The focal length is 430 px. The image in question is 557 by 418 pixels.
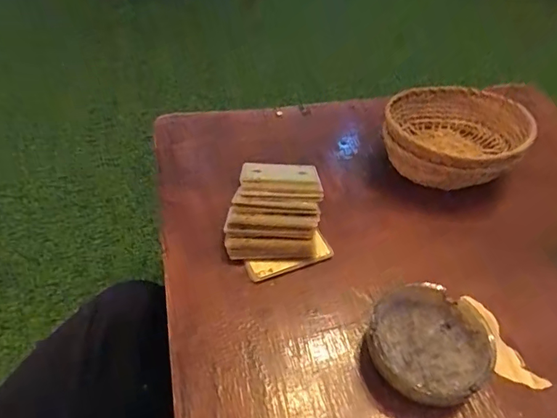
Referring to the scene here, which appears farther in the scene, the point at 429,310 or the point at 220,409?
the point at 429,310

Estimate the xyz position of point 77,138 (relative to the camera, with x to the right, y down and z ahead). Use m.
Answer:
(-0.463, -0.163, 1.003)

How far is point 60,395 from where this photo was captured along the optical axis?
18.38 inches

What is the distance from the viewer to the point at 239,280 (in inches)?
16.44

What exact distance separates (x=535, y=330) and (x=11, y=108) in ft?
3.217

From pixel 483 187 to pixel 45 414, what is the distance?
1.811ft

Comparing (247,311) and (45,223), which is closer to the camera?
(247,311)

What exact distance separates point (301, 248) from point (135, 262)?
0.463 m

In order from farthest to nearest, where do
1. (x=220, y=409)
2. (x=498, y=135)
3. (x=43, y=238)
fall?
(x=43, y=238) → (x=498, y=135) → (x=220, y=409)

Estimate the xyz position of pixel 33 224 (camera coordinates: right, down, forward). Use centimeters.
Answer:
(-46.8, 3.0, 83.1)

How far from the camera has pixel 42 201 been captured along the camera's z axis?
0.882 m

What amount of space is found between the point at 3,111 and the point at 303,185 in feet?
2.511

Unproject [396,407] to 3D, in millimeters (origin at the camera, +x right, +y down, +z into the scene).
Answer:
(95, 159, 349)

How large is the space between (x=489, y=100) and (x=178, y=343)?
1.484 feet

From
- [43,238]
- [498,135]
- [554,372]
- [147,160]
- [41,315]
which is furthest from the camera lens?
[147,160]

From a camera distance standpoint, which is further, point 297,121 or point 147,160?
point 147,160

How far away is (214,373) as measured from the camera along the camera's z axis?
0.358m

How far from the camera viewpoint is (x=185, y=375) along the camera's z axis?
35.5cm

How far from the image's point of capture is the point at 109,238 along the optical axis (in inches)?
31.93

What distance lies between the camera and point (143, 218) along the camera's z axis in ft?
2.792

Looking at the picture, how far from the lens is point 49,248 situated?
0.801m

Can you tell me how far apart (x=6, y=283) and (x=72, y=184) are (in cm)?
25.4

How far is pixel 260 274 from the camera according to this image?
41.9cm
